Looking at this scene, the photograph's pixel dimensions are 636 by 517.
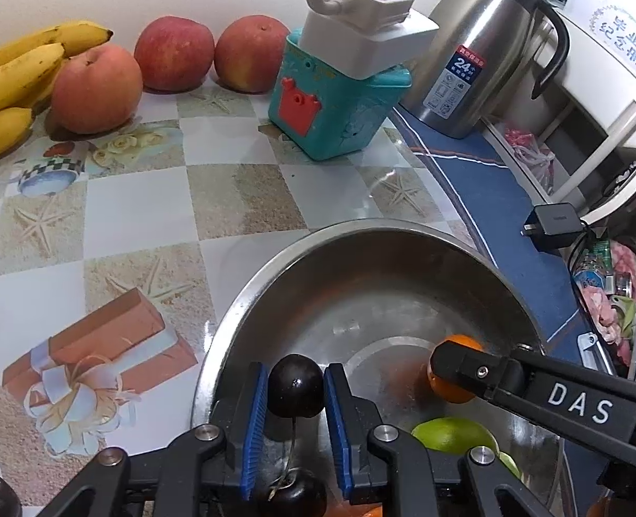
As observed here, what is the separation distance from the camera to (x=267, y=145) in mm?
232

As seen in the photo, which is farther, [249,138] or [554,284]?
[554,284]

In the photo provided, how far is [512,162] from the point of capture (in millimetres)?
433

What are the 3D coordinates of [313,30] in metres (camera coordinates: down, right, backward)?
(-0.134, 0.000, -0.153)

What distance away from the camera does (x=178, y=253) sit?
16.0cm

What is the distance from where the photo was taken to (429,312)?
19.9cm

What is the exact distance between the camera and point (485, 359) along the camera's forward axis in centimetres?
12.2

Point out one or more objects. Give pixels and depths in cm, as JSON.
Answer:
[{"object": "steel thermos", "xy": [485, 56], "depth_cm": 28.0}, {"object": "dark plum", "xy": [295, 385], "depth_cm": 11.6}, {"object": "teal box", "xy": [332, 102], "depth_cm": 19.6}, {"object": "steel bowl", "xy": [286, 259], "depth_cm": 14.4}]

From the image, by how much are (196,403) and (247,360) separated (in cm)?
3.1

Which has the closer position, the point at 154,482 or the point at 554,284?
the point at 154,482

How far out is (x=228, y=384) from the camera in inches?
4.46

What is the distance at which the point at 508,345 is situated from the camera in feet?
0.640

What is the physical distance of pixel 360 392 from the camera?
0.514ft

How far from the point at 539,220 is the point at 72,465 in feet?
1.436

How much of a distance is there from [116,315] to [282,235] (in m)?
0.104

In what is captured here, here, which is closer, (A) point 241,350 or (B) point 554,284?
(A) point 241,350

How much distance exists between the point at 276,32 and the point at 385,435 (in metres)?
0.301

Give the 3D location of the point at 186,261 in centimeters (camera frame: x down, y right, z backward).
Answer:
(0.1, -6.9, -15.9)
